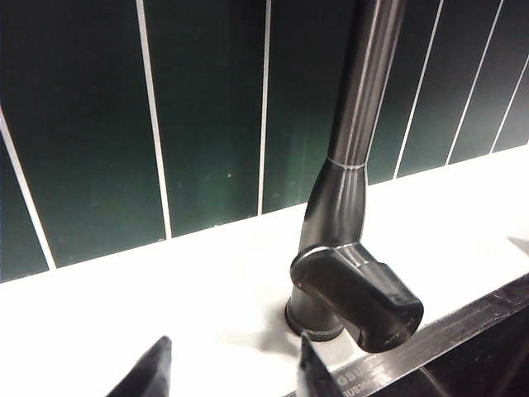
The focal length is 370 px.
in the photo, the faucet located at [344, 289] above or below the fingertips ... above
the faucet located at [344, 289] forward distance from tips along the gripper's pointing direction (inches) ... 2.5
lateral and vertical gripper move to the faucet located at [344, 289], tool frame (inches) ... right 1.6 / down 1.5
